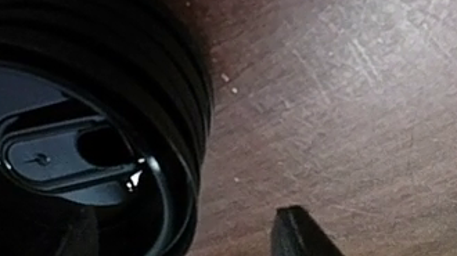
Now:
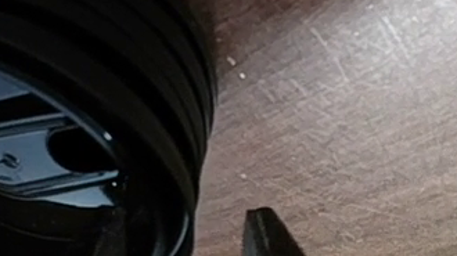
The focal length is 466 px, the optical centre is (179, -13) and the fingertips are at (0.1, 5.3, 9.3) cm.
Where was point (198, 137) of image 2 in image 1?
[200, 142]
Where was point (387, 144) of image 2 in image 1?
[361, 149]
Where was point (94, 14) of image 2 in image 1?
[119, 38]
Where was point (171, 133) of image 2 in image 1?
[179, 131]
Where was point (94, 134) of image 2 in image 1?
[121, 133]
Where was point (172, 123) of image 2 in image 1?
[180, 124]
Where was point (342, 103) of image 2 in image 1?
[321, 113]
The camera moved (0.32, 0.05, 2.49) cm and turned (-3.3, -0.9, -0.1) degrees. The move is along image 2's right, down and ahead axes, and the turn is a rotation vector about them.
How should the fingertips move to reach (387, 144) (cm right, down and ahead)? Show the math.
Same point in image 1: (361, 149)
Lens distortion: noticeable, but triangulation still works here
Without the rotation = (361, 149) rotated by (3.3, 0.9, 0.1) degrees = (366, 121)
Disparity in y = 121 - 144 = -23 px
Pixels from centre = 121 - (-13) = 134 px
Depth = (focal length · move down - pixels from centre · move ahead) / disparity = (466 · 0.05 - 134 · 2.49) / (-23) = (23.3 - 333.66) / (-23) = -310.36 / (-23) = 13.5 cm
Right of the camera ≈ 6.7 cm
Down from the camera ≈ 5.1 cm
From the fingertips = (right, down, depth) - fingertips = (6.7, 5.1, 13.5) - (0.1, 5.3, 9.3) = (6.6, -0.2, 4.2) cm
Between the fingers? no
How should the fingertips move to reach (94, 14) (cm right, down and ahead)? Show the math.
Same point in image 1: (119, 38)
Lens distortion: small
Without the rotation = (119, 38) rotated by (3.3, 0.9, 0.1) degrees = (127, 11)
Disparity in x = 127 - 94 = 33 px
Pixels from centre = 127 - 179 = -52 px
Depth = (focal length · move right - pixels from centre · move ahead) / disparity = (466 · 0.32 - (-52) · 2.49) / 33 = (149.12 - (-129.48)) / 33 = 278.6 / 33 = 8.4 cm
Right of the camera = (x - centre x) · depth / focal length = (94 - 179) · 8.4 / 466 = -1.5 cm
Down from the camera = (y - centre y) · depth / focal length = (14 - (-13)) · 8.4 / 466 = 0.5 cm
From the fingertips = (right, down, depth) - fingertips = (-1.5, 0.5, 8.4) - (0.1, 5.3, 9.3) = (-1.6, -4.8, -0.9) cm
Between the fingers? no
